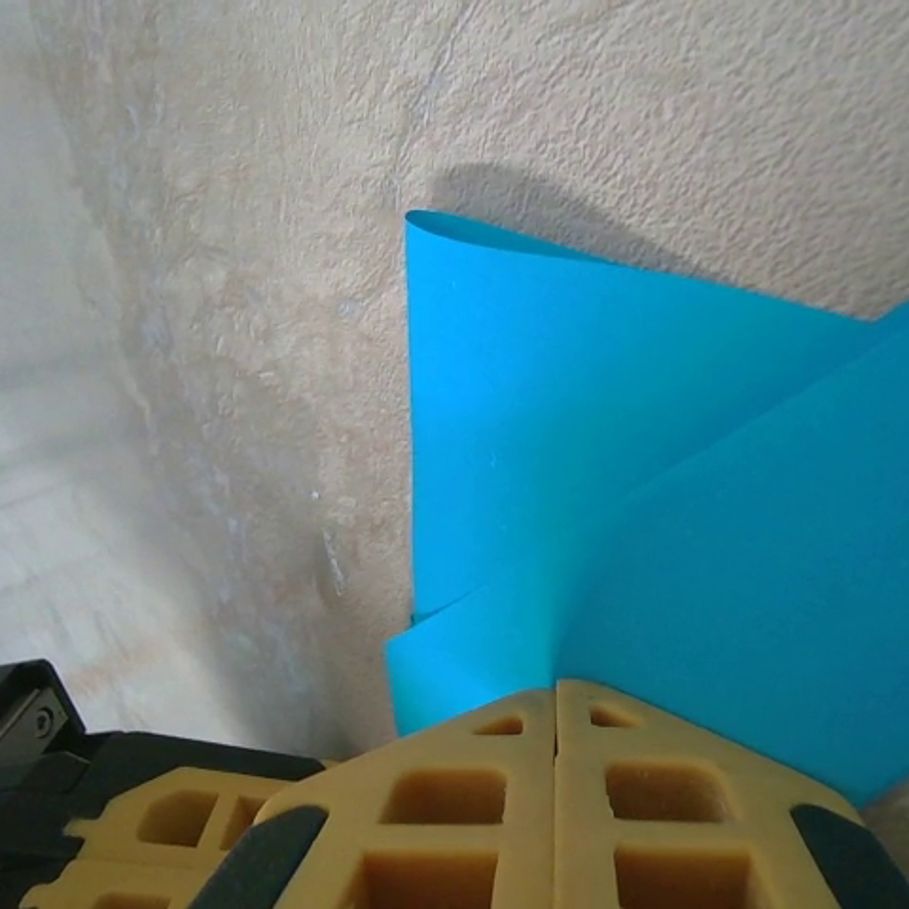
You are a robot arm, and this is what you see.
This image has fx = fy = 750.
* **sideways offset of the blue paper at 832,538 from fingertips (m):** 0.022 right
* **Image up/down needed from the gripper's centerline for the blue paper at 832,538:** up
